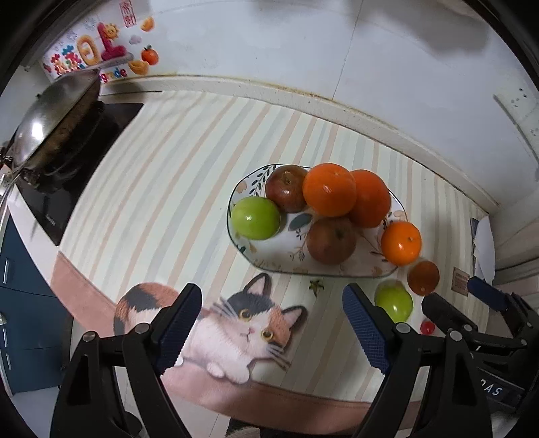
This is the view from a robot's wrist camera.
Input: Find the true width of the green apple at pixel (255, 215).
[a] 6 cm
[b] 14 cm
[c] 9 cm
Output: [a] 6 cm
Input: How far apart, point to point, are the patterned oval fruit plate at pixel (283, 253) and the printed calico cat at pixel (244, 329)?
[a] 11 cm
[b] 24 cm
Output: [a] 11 cm
